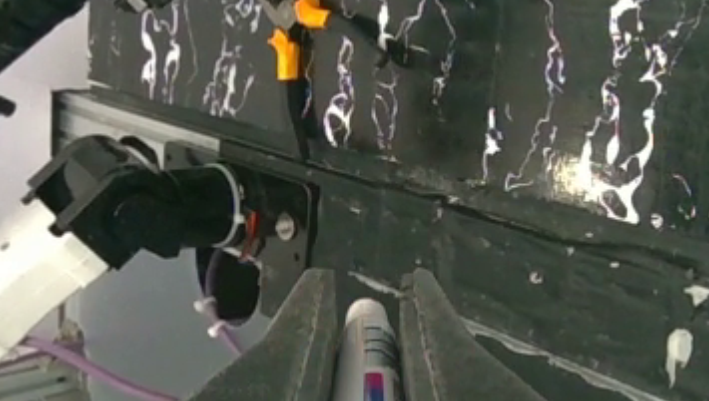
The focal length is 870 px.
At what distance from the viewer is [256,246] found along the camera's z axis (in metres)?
0.664

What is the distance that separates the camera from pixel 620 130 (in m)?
0.435

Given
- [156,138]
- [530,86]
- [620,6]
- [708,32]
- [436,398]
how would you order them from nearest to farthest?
[436,398] < [708,32] < [620,6] < [530,86] < [156,138]

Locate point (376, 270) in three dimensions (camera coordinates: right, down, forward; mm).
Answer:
(15, 46, 581)

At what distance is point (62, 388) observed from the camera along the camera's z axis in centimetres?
90.3

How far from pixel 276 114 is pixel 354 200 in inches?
3.93

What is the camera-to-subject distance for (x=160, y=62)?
0.756 m

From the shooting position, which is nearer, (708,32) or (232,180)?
(708,32)

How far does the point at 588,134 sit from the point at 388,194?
15.7cm

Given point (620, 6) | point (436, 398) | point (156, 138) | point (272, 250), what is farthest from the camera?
point (156, 138)

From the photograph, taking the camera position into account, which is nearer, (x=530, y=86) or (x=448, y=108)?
(x=530, y=86)

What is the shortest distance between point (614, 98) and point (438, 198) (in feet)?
0.449

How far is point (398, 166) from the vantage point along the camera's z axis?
556mm

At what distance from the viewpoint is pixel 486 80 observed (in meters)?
0.495

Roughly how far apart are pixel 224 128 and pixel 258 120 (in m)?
0.051

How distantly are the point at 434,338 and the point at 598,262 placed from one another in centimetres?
36.5

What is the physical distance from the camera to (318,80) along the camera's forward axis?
0.605 m

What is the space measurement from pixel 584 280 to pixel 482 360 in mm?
376

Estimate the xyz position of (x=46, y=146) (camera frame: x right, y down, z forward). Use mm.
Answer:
(-322, -57, 916)

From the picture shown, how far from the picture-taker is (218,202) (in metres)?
0.650

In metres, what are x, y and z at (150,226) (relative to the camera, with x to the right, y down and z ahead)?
(-0.139, 0.017, 0.597)

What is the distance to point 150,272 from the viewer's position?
80.6 cm

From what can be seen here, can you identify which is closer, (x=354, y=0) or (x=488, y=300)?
(x=488, y=300)
